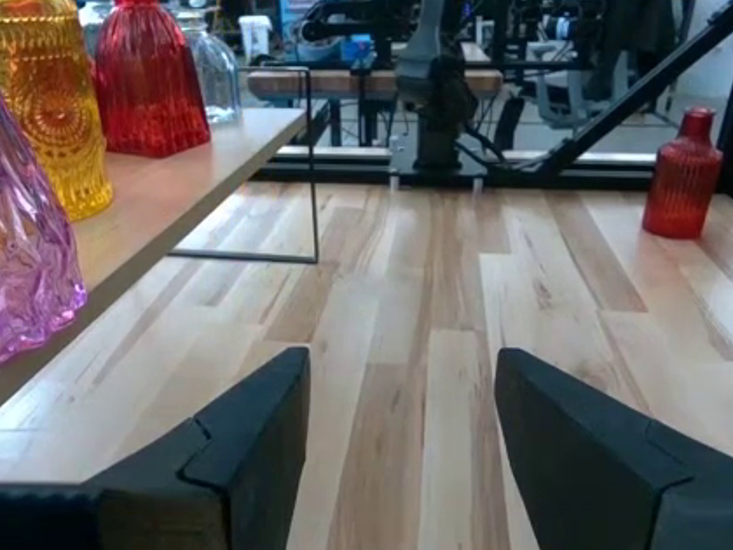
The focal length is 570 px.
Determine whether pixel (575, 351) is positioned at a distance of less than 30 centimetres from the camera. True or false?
false
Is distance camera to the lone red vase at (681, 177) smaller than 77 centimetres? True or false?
true
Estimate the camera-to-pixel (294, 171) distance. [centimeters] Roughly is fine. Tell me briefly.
Around 78 centimetres.
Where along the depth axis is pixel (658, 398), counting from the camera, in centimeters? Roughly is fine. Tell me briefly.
Around 36 centimetres.
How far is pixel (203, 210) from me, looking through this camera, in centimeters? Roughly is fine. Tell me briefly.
29 centimetres from the camera.
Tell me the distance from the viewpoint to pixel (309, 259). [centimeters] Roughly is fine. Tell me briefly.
Looks like 56 centimetres.
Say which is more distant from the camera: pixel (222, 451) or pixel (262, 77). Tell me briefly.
Pixel (262, 77) is the farther one.
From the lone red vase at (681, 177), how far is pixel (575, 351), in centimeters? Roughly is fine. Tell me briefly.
Estimated: 27 centimetres.
